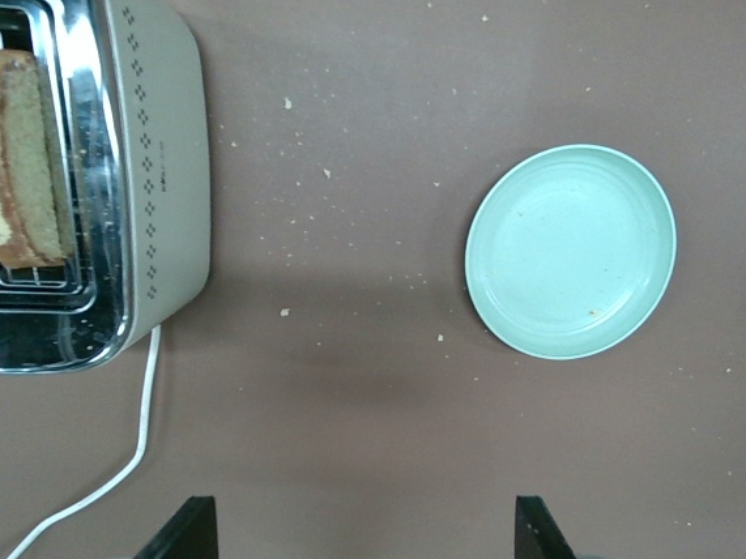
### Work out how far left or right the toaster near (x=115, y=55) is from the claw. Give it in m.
left: 0.138 m

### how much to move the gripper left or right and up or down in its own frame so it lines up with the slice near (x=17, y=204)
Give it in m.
left: 0.168 m, then up: 0.107 m

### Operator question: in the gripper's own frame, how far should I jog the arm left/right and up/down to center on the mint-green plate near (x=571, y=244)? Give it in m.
right: 0.172 m, then up: 0.101 m

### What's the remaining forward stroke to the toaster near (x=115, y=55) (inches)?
roughly 4.5 in

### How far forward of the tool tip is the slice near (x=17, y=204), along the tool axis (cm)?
roughly 7.9 cm

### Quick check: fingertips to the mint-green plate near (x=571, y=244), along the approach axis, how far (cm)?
roughly 32.6 cm

